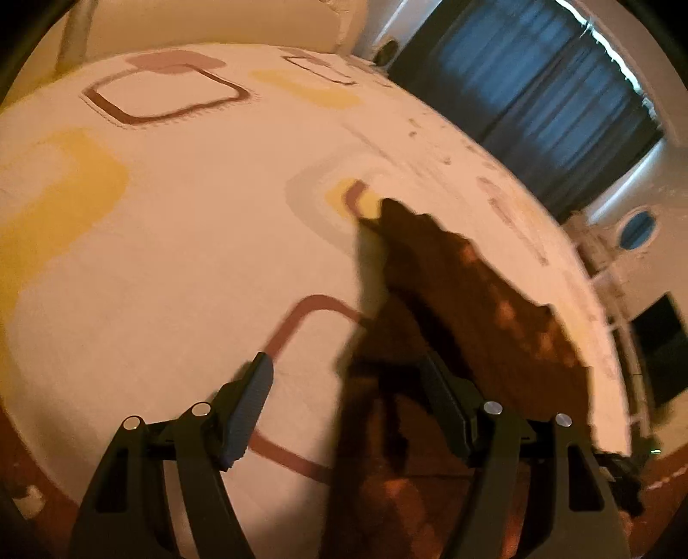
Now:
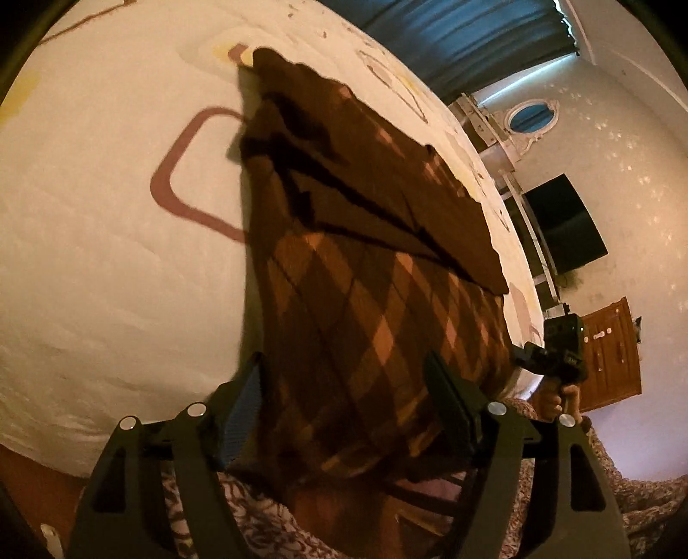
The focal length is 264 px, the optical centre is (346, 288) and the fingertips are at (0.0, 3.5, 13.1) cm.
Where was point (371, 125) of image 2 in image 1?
[494, 299]
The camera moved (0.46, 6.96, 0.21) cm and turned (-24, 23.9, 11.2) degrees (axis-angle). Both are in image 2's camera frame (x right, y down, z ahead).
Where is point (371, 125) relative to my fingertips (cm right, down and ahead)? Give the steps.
In image 1: (494, 299)
Lens distortion: too large to triangulate
Depth by eye ≈ 24.4 cm
Right of the camera ≈ 2.7 cm
Down from the camera ≈ -17.5 cm
Offset = (right, down, depth) − fingertips = (2.7, -17.5, 24.4) − (0.0, 3.5, 13.1) = (2.7, -21.0, 11.3) cm
Between the fingers? no
